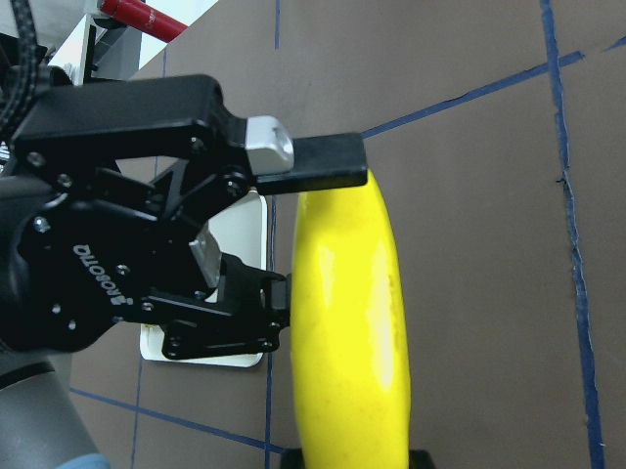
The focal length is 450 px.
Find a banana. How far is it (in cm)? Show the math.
Pixel: (348, 329)
Opposite edges: (292, 327), (403, 319)
Span in pixels = sqrt((403 - 292)^2 + (327 - 319)^2) = 111 px
Physical span ≈ 4.4 cm
Depth = focal length * physical span / span in pixels = 450 * 4.4 / 111 = 17.8 cm
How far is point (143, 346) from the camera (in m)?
0.895
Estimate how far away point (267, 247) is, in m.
0.677
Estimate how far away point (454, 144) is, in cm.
48.3
